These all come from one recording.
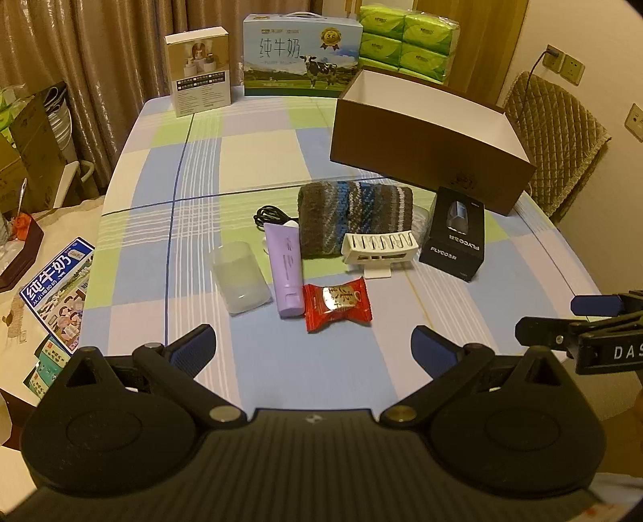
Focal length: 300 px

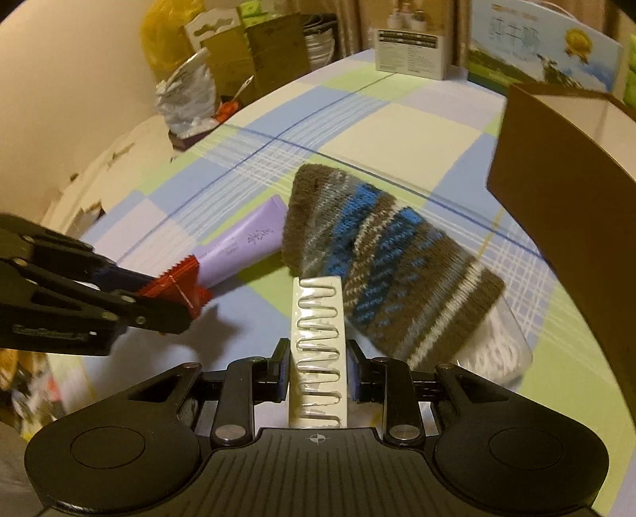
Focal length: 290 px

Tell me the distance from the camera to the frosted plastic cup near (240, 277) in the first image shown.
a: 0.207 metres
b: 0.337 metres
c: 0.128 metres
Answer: b
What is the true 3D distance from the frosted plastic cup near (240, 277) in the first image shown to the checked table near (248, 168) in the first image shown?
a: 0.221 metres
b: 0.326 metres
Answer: a
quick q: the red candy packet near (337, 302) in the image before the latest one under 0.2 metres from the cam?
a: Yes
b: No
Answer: b
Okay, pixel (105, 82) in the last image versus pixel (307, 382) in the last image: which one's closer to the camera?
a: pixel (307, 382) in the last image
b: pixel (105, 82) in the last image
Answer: a
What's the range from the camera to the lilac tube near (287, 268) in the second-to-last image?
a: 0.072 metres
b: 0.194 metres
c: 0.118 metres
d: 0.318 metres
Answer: d
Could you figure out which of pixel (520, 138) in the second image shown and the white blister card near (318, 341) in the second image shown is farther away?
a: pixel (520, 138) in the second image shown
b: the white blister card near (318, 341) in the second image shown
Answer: a
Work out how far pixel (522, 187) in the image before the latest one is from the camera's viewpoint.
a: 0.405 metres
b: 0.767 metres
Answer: a
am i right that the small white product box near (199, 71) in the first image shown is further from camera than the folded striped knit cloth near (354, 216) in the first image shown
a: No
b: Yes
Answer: b
